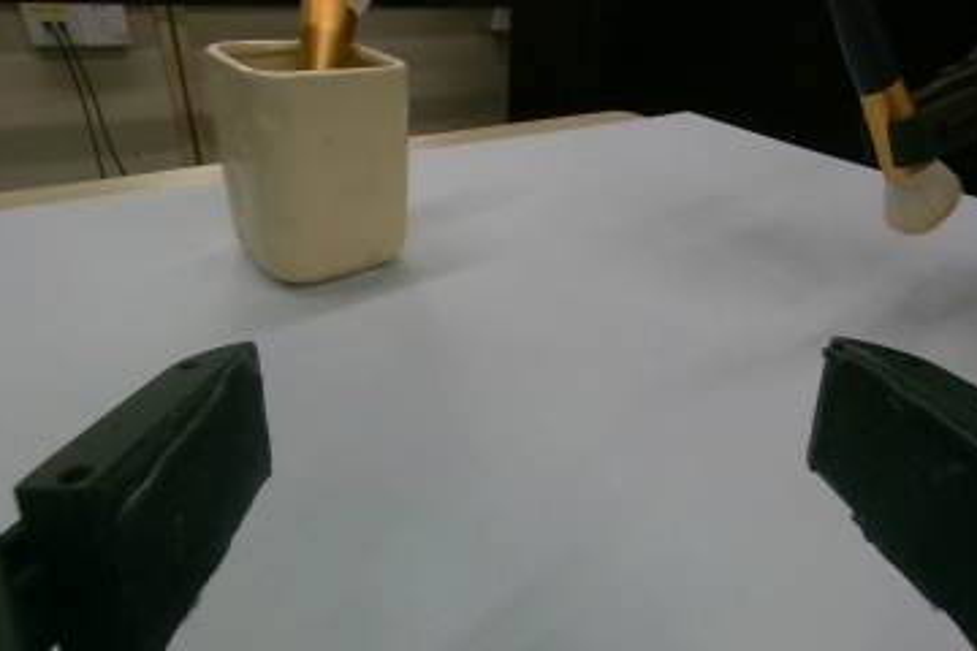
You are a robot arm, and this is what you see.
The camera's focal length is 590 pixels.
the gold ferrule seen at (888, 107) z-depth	269 mm
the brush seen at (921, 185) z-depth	278 mm
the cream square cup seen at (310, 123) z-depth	264 mm
